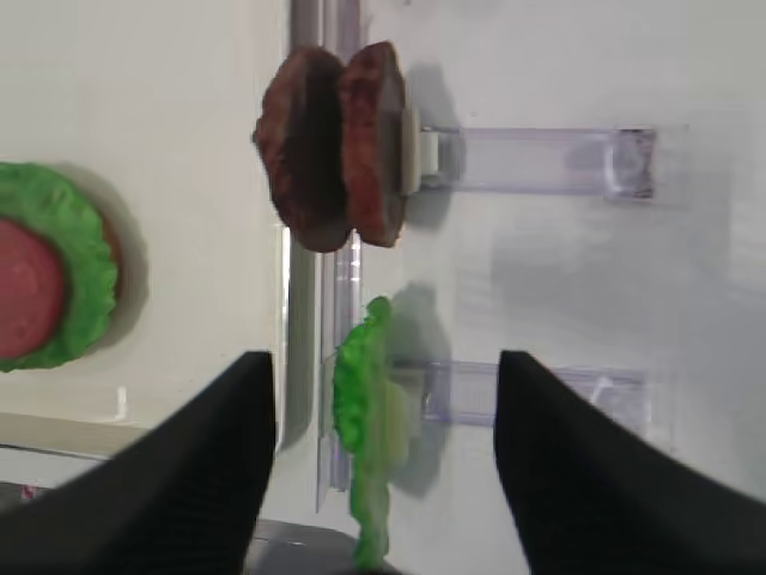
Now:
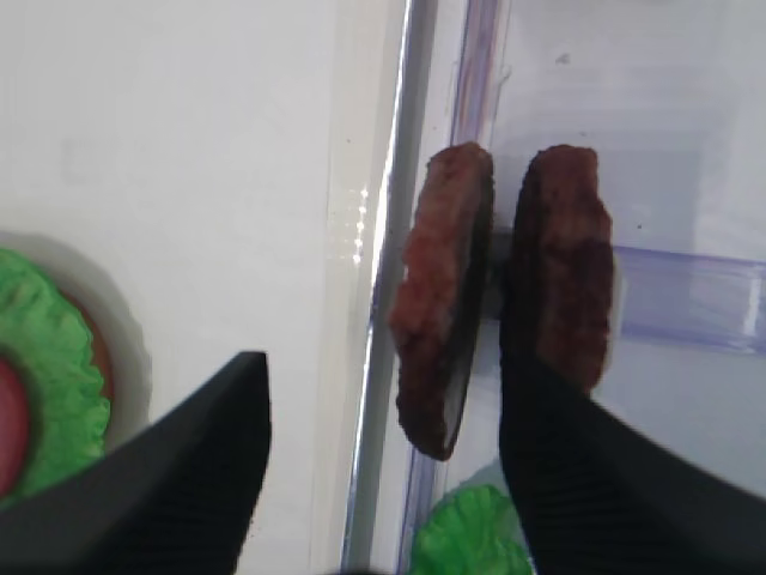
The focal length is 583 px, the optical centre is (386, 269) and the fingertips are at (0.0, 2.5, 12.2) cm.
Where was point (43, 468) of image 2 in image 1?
[75, 318]
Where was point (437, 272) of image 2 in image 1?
[276, 106]
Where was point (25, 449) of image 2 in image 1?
[62, 305]
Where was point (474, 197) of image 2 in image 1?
[303, 66]
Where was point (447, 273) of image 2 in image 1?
[282, 107]
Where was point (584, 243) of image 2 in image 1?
[358, 80]
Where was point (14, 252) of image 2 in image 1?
[46, 167]
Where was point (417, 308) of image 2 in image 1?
[265, 127]
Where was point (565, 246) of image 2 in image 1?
[348, 83]
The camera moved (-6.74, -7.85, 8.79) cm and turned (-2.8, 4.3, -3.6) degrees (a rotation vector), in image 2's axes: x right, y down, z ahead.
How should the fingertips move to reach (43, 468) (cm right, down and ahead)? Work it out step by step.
Same point in image 1: (75, 318)
Lens distortion: small
With the camera's turn undone = (75, 318) rotated by (2.8, -4.3, 3.6) degrees = (15, 269)
Disparity in y = 269 - 468 = -199 px
Pixels from centre = 269 - 269 = 0 px
Depth = (focal length * move down - pixels from centre * move ahead) / disparity = (583 * (-7.85) - 0 * 8.79) / (-199) = (-4576.55 - 0) / (-199) = -4576.55 / (-199) = 23.0 cm
Right of the camera = (x - centre x) * depth / focal length = (43 - 386) * 23.0 / 583 = -13.5 cm
Down from the camera = (y - centre y) * depth / focal length = (468 - 269) * 23.0 / 583 = 7.9 cm
From the fingertips = (right, down, depth) - fingertips = (-13.5, 7.9, 23.0) - (0.0, 2.5, 12.2) = (-13.5, 5.4, 10.8) cm
Would the fingertips close on that exact spot? no
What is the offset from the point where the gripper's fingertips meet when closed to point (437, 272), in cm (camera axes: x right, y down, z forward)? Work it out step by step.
Same point in image 1: (276, 106)
Lens distortion: small
With the camera's turn undone = (276, 106) rotated by (2.8, -4.3, 3.6) degrees = (240, 64)
Disparity in y = 64 - 272 = -208 px
Pixels from centre = 64 - 269 = -205 px
Depth = (focal length * move down - pixels from centre * move ahead) / disparity = (583 * (-7.85) - (-205) * 8.79) / (-208) = (-4576.55 - (-1801.95)) / (-208) = -2774.6 / (-208) = 13.3 cm
Right of the camera = (x - centre x) * depth / focal length = (437 - 386) * 13.3 / 583 = 1.2 cm
Down from the camera = (y - centre y) * depth / focal length = (272 - 269) * 13.3 / 583 = 0.1 cm
From the fingertips = (right, down, depth) - fingertips = (1.2, 0.1, 13.3) - (0.0, 2.5, 12.2) = (1.2, -2.4, 1.1) cm
Would the fingertips close on that exact spot? no
